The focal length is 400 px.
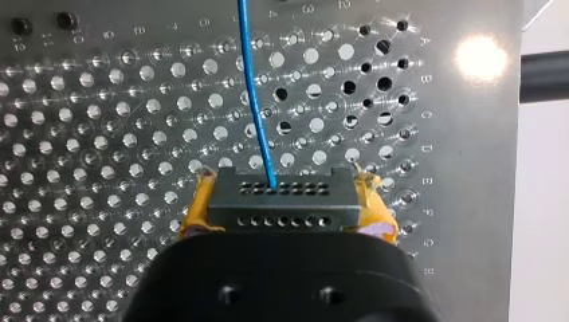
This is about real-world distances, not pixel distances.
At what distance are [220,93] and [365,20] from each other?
0.098 meters

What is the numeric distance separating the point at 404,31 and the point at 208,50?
0.118 m

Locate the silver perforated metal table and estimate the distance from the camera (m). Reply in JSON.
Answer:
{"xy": [101, 134], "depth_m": 0.265}

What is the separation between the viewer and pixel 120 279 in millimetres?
289

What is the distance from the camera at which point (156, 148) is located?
0.264 meters

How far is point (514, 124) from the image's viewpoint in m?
0.247

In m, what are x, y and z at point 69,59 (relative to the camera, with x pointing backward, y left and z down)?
(-0.254, 0.136, -0.071)

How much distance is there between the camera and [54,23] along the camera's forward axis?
24.9 centimetres

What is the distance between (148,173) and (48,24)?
10.9cm

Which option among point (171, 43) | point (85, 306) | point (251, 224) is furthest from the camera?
point (85, 306)

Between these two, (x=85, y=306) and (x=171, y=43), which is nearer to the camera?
(x=171, y=43)

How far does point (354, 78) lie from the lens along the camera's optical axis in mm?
253

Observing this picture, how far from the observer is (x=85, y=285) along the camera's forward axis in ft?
0.963

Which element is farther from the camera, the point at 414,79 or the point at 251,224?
the point at 414,79

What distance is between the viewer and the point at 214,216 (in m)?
0.110

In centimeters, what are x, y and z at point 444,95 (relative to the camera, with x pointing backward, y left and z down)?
(-24.8, -9.7, -4.7)

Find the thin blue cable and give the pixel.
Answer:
(256, 101)

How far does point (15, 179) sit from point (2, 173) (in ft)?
0.038

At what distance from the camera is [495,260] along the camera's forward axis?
0.273 metres
